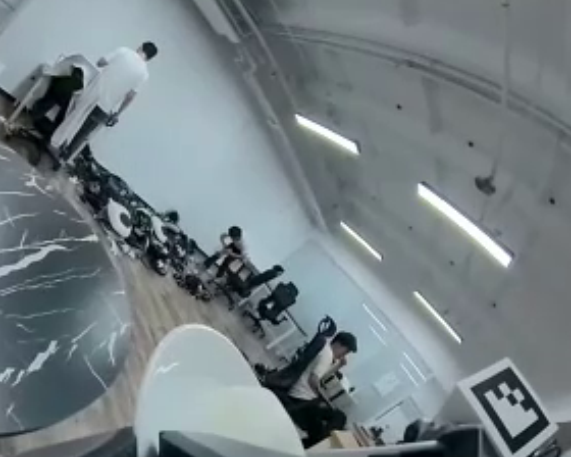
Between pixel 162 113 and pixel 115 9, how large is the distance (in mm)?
1667

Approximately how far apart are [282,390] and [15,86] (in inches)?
187.45

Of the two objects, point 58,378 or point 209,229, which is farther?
point 209,229

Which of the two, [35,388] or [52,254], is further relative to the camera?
[52,254]

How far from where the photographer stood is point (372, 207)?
7304 mm

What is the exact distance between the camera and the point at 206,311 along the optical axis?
13.139 ft

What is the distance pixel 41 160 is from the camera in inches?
98.76

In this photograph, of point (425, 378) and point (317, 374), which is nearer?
point (317, 374)

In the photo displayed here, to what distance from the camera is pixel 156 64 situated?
406.5 cm

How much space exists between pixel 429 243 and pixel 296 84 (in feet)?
12.35

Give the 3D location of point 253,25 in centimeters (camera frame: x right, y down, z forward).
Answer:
(-21.0, -259.2, 381.9)

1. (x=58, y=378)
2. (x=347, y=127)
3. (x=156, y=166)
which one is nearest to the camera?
(x=58, y=378)

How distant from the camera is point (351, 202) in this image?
26.046 feet

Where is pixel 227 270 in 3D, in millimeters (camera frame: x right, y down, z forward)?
(-1006, 738, 5507)

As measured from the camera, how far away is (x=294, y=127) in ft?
19.04

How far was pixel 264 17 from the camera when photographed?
4215 millimetres

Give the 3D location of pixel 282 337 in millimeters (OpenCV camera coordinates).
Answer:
(26, 2081, 5938)

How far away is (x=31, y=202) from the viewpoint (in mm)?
524

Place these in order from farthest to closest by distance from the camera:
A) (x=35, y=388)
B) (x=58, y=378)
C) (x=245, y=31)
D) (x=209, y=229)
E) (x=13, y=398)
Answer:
(x=209, y=229) > (x=245, y=31) > (x=58, y=378) > (x=35, y=388) > (x=13, y=398)

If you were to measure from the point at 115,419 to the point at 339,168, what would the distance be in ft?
21.70

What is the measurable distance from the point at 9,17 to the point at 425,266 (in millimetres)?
8328

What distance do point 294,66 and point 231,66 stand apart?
1007mm

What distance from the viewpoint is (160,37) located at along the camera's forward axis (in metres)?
3.91
